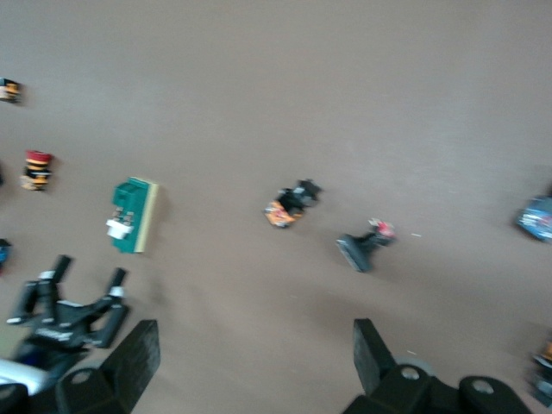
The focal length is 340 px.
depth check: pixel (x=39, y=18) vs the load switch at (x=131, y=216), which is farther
Pixel (x=39, y=18).
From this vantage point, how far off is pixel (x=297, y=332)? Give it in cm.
About 46.8 cm from the camera.
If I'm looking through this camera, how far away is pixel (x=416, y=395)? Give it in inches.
3.7 in from the camera.
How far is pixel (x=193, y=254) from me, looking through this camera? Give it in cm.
Depth: 53.2 cm.
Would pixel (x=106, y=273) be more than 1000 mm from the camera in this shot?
no
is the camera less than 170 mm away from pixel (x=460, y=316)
no
